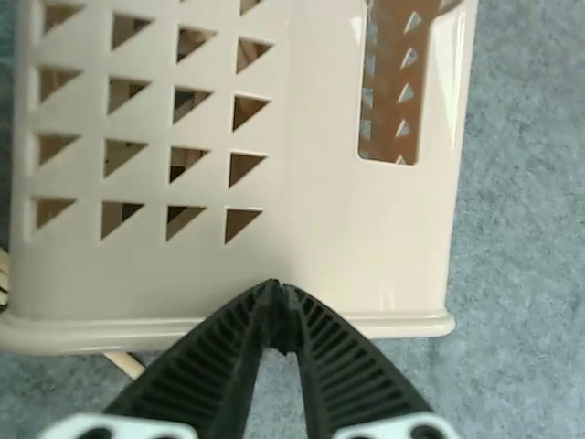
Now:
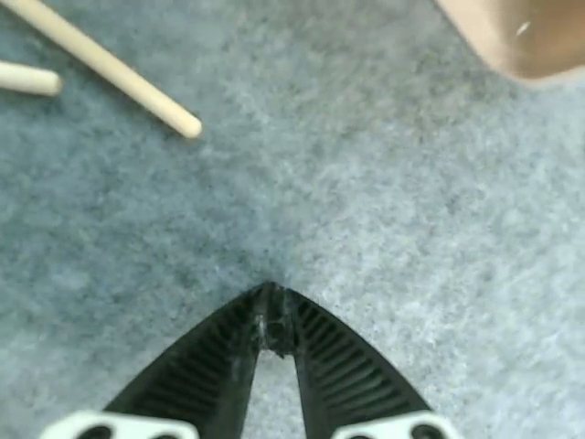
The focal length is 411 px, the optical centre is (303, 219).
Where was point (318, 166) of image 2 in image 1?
hidden
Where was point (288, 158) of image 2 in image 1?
hidden
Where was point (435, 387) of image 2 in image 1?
out of view
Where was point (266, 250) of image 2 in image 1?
hidden
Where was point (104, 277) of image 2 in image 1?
[100, 395]
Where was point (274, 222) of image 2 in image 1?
hidden
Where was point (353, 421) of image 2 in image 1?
on the gripper
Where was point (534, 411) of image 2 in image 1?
out of view
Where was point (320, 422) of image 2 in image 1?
on the gripper
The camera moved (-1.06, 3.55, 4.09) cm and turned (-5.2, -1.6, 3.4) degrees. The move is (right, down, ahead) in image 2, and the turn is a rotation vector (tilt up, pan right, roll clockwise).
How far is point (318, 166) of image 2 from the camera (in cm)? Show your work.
In image 1: hidden, so can't triangulate
Depth by eye ≈ 11.8 cm
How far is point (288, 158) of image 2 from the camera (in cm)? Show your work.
In image 1: hidden, so can't triangulate
Depth by eye ≈ 11.5 cm
